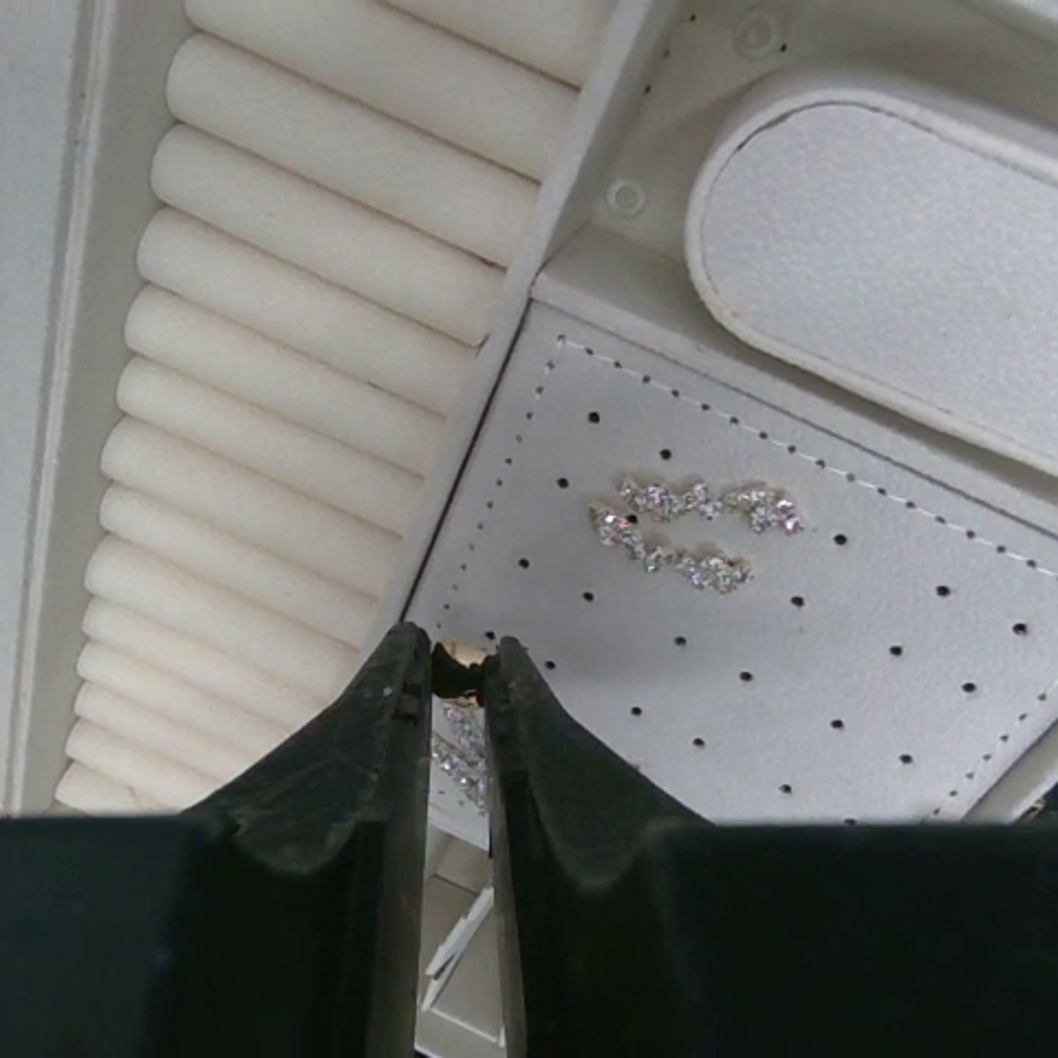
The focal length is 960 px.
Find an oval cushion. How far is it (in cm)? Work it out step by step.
Location: (988, 276)
Edge pixels: (935, 429), (1057, 141)
Apparent size = sqrt((1057 - 935)^2 + (429 - 141)^2) = 313 px
Physical size ≈ 3.4 cm
Distance = focal length * physical size / apparent size = 960 * 3.4 / 313 = 10.4 cm
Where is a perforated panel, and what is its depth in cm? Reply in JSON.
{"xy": [878, 640], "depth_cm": 14.3}
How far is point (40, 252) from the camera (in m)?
0.146
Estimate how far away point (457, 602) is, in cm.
16.5
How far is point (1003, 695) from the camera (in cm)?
14.1
